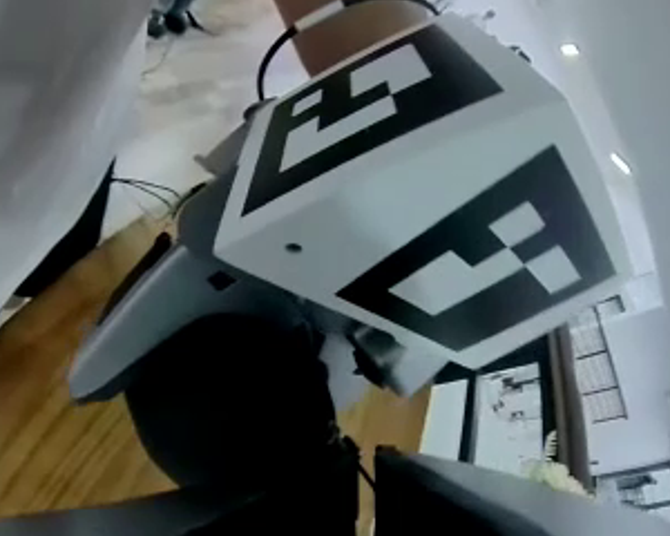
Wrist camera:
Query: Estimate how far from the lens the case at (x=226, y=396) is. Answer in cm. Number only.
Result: 12.4
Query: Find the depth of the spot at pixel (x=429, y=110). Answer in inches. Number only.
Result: 2.7
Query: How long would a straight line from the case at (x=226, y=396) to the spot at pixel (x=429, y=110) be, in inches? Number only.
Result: 4.7
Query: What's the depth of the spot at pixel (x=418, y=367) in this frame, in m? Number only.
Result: 0.113
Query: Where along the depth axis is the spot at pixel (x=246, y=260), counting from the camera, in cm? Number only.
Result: 8.0
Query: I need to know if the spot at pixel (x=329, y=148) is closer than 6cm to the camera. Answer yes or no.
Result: No.
